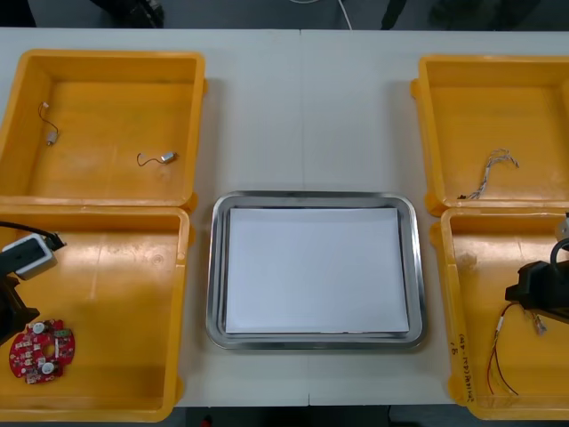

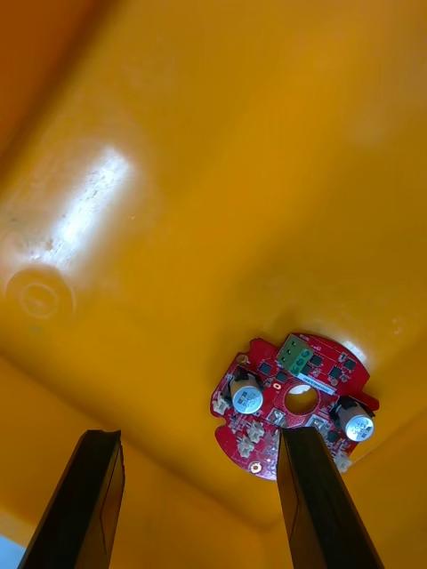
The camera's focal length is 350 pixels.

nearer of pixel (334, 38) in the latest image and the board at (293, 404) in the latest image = pixel (334, 38) in the latest image
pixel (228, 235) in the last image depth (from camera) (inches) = 6.8
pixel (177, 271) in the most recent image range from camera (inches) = 7.1
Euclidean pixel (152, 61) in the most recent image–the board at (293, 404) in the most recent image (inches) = 7.3
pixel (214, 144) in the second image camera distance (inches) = 6.2
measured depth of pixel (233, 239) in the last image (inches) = 6.8
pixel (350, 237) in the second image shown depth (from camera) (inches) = 6.7
